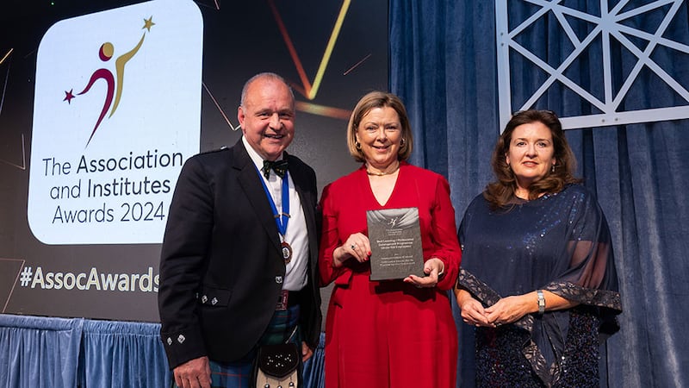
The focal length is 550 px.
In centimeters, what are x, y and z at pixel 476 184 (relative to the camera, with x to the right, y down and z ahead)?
(71, -5, 295)

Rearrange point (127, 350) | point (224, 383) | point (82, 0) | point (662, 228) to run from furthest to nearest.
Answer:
1. point (82, 0)
2. point (127, 350)
3. point (662, 228)
4. point (224, 383)

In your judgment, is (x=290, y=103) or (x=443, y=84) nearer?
(x=290, y=103)

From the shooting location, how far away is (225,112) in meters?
3.56

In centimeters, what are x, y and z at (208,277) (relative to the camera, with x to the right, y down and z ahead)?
(-47, 29, 190)

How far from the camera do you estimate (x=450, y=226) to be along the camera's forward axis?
2.12 meters

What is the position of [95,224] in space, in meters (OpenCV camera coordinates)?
(-1.74, 0.21, 3.83)

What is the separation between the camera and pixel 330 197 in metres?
2.23

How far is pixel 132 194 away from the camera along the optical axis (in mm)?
3699

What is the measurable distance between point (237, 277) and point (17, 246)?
3035 millimetres

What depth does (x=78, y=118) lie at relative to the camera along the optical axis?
3.98 meters

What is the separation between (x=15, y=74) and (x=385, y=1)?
302cm

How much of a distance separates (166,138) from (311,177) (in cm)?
175

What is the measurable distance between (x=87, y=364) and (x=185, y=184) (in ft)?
7.73

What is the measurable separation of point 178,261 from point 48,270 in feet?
8.87

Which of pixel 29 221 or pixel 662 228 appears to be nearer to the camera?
pixel 662 228

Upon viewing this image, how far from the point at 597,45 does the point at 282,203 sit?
6.21ft

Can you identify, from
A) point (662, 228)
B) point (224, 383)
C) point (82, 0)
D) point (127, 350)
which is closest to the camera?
point (224, 383)

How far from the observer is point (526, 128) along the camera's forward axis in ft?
6.89

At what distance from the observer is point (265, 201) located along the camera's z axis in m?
1.95

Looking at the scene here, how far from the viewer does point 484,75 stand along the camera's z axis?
2.97 meters

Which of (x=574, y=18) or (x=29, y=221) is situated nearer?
(x=574, y=18)

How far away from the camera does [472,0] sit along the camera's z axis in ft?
9.94
